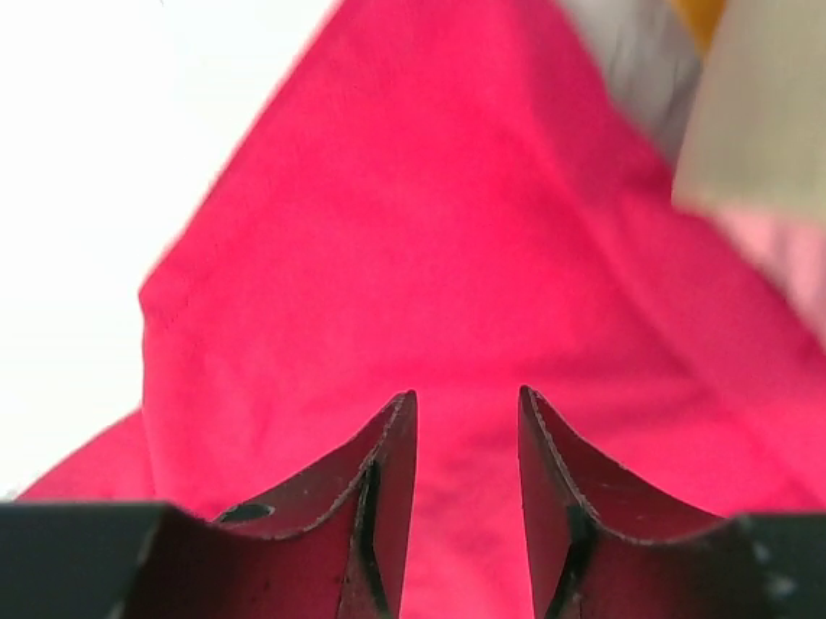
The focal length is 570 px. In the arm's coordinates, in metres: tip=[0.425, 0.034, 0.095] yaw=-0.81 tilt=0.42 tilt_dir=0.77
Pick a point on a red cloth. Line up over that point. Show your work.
Red cloth: pixel (441, 220)
Spot straight below the gripper: (467, 296)
Error right in the picture: about -0.009 m
Error up in the picture: about 0.030 m
Picture right, in the arm's axes = (cos(yaw), sin(yaw)) = (cos(-0.81), sin(-0.81)) = (0.689, -0.724)
Picture up, in the arm's axes = (-sin(yaw), cos(yaw)) = (0.724, 0.689)
Move = error right * picture right + error up * picture up = -0.009 * (0.689, -0.724) + 0.030 * (0.724, 0.689) = (0.016, 0.027) m
Target = tip + move = (0.425, 0.034) + (0.016, 0.027) = (0.441, 0.061) m
Length of the move = sqrt(0.016^2 + 0.027^2) = 0.031 m
Lined up before moving (within 0.02 m)? 0.031 >= 0.02, so no
